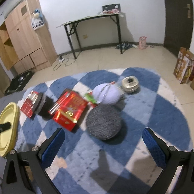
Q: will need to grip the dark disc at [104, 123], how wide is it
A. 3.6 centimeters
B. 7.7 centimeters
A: B
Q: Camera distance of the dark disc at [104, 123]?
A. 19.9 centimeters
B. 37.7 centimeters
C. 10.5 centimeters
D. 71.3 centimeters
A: A
